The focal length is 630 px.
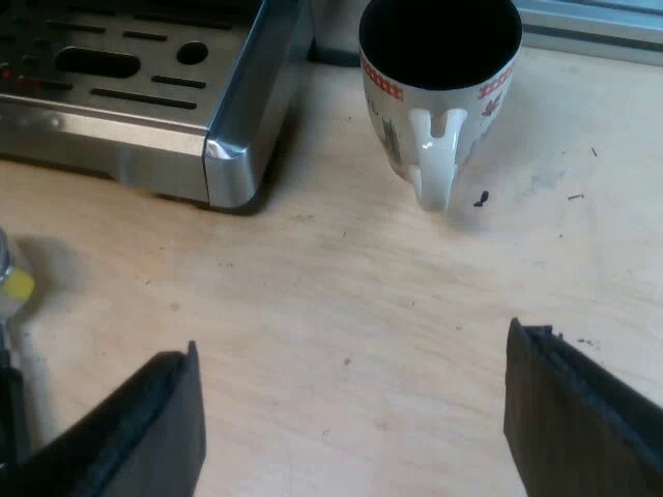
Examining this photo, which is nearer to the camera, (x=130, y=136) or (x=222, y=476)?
(x=222, y=476)

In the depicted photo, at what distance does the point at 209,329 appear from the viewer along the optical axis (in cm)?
35.7

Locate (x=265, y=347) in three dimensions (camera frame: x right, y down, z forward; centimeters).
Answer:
(-4.2, 4.9, 35.0)

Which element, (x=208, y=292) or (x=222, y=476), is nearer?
(x=222, y=476)

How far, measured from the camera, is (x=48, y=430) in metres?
0.34

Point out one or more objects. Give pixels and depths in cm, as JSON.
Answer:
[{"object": "mug", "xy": [440, 89], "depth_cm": 29.8}, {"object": "slotted drip tray", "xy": [124, 72], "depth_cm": 38.9}]

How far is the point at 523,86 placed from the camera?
0.43 m

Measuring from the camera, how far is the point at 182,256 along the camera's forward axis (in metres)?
0.38

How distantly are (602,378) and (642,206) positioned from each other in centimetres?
32.4

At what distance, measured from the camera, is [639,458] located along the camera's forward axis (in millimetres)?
73

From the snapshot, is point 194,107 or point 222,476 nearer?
point 222,476

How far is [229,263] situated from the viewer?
377 mm

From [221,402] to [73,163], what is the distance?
0.570 feet

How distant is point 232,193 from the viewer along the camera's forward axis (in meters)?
0.37

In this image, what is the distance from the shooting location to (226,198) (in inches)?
14.60

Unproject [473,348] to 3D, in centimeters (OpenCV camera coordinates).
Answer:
(7.2, 4.8, 34.2)

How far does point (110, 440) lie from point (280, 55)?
0.34 metres

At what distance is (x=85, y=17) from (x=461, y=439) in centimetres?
34.1
